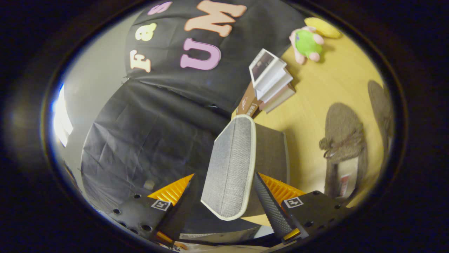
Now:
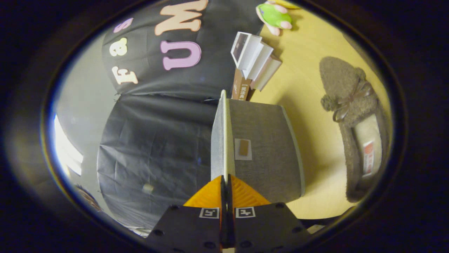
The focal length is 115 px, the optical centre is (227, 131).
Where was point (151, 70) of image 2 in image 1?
[166, 63]
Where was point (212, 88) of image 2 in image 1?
[218, 95]
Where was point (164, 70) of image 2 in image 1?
[179, 66]
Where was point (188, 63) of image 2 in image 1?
[204, 65]
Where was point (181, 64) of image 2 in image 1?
[197, 65]
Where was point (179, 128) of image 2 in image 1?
[177, 127]
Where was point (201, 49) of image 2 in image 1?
[221, 55]
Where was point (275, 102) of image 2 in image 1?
[279, 129]
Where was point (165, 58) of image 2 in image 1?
[184, 55]
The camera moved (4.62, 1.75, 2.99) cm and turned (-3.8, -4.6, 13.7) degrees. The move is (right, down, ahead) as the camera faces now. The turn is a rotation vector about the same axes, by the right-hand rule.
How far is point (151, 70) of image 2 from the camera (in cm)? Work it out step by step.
In image 1: (166, 63)
Lens distortion: too large to triangulate
Estimated depth ≈ 69.7 cm
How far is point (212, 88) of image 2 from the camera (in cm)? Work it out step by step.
In image 1: (218, 95)
Lens distortion: too large to triangulate
Estimated depth ≈ 95.4 cm
